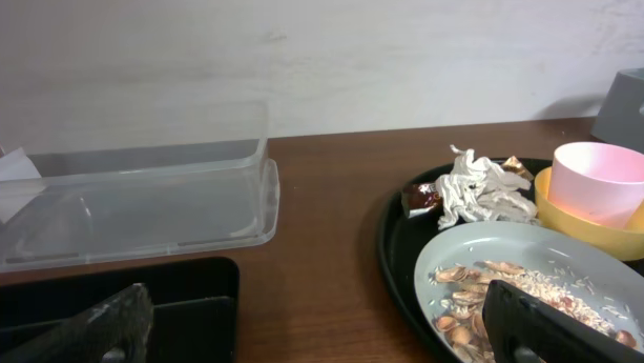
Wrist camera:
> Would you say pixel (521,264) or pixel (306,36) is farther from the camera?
Pixel (306,36).
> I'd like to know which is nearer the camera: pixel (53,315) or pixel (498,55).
Pixel (53,315).
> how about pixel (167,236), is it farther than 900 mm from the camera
No.
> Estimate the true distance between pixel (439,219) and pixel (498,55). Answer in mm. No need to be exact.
361 mm.
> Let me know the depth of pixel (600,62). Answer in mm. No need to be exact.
587 mm.
